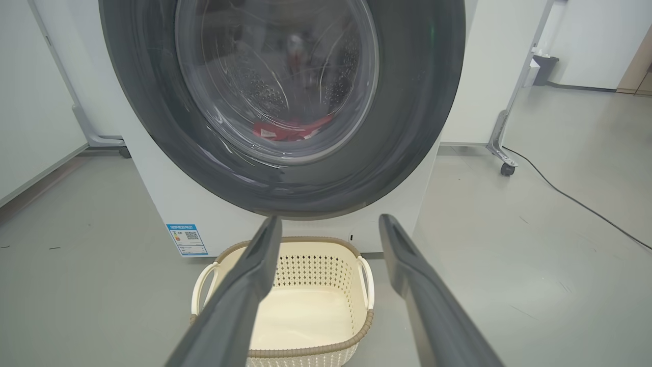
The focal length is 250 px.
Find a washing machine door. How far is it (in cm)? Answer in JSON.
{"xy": [417, 128], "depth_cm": 33.9}
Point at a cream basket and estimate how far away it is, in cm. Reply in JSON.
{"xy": [310, 349], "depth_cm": 31.5}
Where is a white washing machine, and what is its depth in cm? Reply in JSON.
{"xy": [167, 204], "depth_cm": 46.4}
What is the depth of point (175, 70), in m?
0.345
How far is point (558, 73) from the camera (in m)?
2.312
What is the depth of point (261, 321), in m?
0.454
